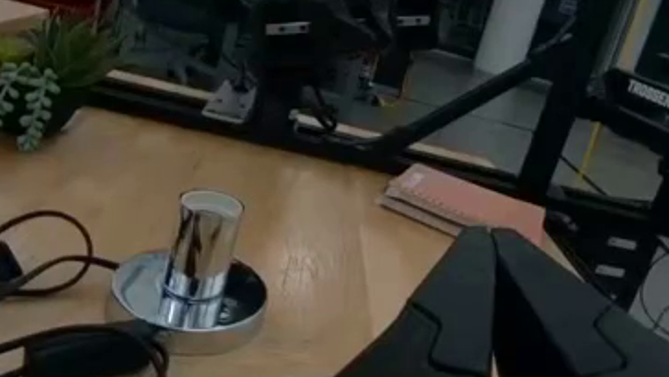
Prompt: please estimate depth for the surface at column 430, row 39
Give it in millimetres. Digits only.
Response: 618

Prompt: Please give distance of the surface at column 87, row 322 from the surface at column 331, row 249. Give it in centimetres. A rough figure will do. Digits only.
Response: 22

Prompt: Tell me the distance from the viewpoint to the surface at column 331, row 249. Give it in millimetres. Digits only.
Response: 542

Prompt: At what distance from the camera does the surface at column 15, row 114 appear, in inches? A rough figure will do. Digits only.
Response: 22

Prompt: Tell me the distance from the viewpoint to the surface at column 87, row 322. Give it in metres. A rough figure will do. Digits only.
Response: 0.38

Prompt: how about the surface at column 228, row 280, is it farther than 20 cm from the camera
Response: Yes.

